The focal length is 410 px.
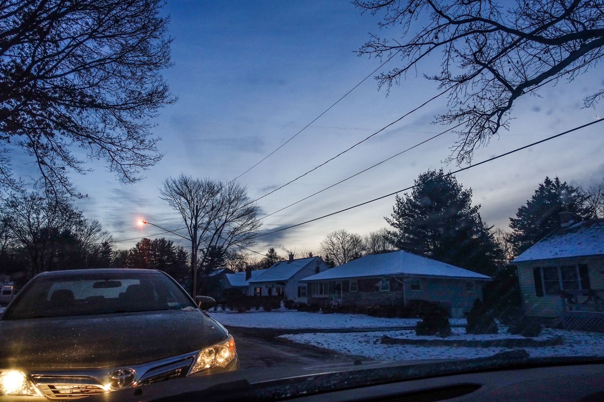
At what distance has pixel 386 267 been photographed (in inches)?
1099

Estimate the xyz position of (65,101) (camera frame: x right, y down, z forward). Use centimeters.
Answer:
(-589, -249, 1026)

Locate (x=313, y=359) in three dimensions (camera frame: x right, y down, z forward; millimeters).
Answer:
(254, 3455, 8984)

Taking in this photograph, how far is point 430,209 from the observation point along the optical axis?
42.0m

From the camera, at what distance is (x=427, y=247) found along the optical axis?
42594mm

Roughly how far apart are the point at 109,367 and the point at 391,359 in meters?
7.43

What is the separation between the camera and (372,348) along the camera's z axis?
10523 mm

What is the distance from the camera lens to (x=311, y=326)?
18.4 m

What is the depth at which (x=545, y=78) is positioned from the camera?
9.65 m

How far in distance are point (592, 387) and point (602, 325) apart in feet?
49.7

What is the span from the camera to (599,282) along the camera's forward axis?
60.5 feet

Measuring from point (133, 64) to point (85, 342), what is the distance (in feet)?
31.3

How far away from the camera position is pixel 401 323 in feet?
66.8

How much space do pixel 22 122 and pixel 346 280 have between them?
963 inches

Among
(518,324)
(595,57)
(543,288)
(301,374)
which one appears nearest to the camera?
(301,374)

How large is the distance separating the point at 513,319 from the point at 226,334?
43.0ft

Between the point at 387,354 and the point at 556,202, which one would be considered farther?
the point at 556,202

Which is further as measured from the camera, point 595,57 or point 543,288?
point 543,288

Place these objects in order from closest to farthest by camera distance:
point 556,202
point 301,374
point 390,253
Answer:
point 301,374 < point 390,253 < point 556,202

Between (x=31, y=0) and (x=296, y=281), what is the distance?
43.6m

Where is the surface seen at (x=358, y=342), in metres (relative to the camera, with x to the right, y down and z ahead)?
(1.62, 4.08, 11.84)

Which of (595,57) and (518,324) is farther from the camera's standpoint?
(518,324)

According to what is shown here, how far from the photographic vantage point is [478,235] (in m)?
40.3
